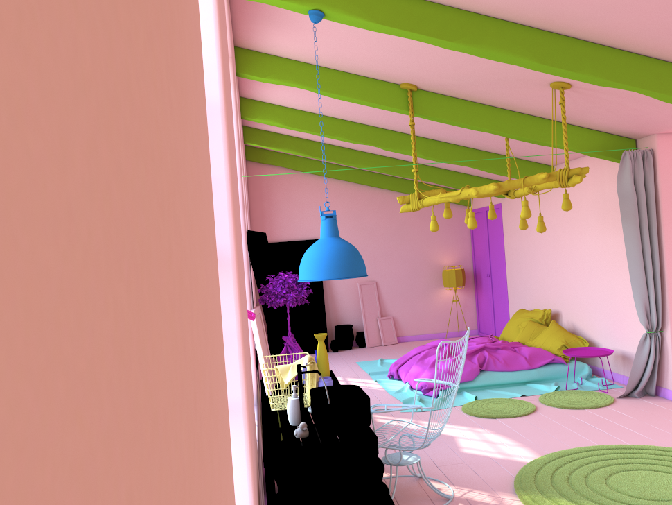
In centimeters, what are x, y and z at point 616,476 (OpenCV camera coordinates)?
(212, 168, 461)

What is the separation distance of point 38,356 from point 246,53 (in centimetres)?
667

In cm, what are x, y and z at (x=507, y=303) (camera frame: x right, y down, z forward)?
(309, 92, 1105)

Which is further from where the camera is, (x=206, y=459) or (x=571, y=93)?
(x=571, y=93)

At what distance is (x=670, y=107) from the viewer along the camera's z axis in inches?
231

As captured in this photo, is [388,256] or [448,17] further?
[388,256]

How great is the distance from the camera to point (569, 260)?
8743 mm

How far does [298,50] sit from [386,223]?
258 inches

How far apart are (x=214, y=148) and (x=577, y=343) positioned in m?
7.12

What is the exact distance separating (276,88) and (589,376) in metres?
5.52

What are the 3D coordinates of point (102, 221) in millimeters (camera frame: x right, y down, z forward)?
(-115, -15, 303)

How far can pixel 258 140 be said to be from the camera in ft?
33.7

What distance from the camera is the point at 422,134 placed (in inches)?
339

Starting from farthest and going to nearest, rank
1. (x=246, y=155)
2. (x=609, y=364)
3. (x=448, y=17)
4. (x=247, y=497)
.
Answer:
(x=246, y=155)
(x=609, y=364)
(x=448, y=17)
(x=247, y=497)

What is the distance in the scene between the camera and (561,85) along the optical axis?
18.9ft

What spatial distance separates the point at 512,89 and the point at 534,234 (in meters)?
4.11

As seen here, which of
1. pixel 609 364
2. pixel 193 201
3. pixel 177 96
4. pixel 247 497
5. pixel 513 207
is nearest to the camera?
pixel 177 96

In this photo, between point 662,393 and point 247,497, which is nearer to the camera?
point 247,497

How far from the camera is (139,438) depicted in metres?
0.35

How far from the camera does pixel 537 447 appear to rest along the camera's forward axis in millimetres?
5539

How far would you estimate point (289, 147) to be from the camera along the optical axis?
1035 centimetres

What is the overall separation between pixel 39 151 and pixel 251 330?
4.83m

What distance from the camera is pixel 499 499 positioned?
4.48 m
